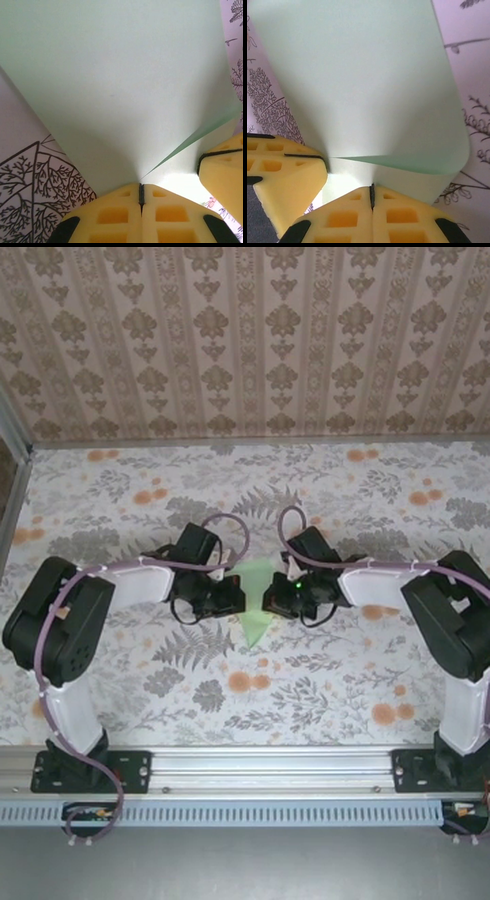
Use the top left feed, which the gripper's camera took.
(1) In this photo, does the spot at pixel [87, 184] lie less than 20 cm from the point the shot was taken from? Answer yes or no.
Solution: yes
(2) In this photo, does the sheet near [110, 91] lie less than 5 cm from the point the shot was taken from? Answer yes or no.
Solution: no
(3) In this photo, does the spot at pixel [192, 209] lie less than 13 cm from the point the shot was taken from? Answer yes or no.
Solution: yes
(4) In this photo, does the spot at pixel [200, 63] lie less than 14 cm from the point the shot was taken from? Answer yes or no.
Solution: yes
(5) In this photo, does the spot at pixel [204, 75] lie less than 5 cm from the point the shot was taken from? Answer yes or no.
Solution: no
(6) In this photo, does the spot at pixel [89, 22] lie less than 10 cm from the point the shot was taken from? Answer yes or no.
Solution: yes
